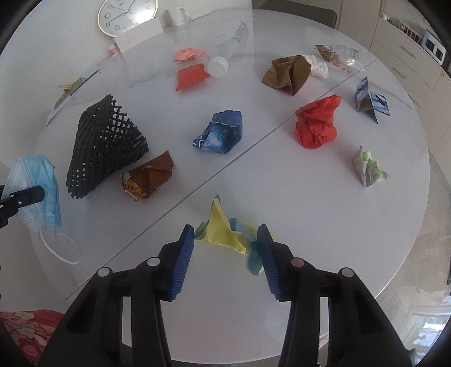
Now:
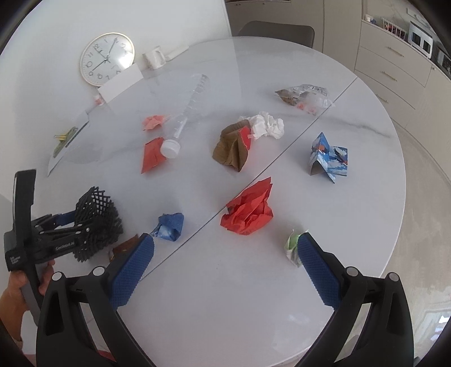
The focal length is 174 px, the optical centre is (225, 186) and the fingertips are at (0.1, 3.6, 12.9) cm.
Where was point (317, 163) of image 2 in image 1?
[368, 97]
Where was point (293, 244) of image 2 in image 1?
[366, 156]
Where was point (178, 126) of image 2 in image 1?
[227, 48]
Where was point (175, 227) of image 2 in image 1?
[237, 126]
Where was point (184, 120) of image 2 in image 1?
[233, 44]
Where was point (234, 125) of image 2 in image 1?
[283, 58]
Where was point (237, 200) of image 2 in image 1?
[310, 104]
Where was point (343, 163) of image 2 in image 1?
[385, 106]
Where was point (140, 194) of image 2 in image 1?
[173, 111]
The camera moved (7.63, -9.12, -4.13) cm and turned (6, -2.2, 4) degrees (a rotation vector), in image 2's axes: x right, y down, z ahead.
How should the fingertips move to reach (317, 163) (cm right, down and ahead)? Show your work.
Match in image 1: (368, 97)
Lens distortion: too large to triangulate
Estimated depth ≈ 20.6 cm
Right of the camera ≈ 12.2 cm
Down from the camera ≈ -3.0 cm
From the fingertips = (right, down, depth) - fingertips = (12.2, -3.0, 20.6) - (0.1, 3.6, 12.9) = (12.1, -6.6, 7.7) cm
Would closing now pinch that exact spot? no
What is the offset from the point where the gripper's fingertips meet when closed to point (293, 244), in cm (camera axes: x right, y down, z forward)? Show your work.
Match in image 1: (366, 156)
Lens distortion: too large to triangulate
Estimated depth ≈ 17.7 cm
Right of the camera ≈ 7.6 cm
Down from the camera ≈ 6.5 cm
From the fingertips = (right, down, depth) - fingertips = (7.6, 6.5, 17.7) - (0.1, 3.6, 12.9) = (7.5, 2.9, 4.8) cm
Would closing now pinch that exact spot? no
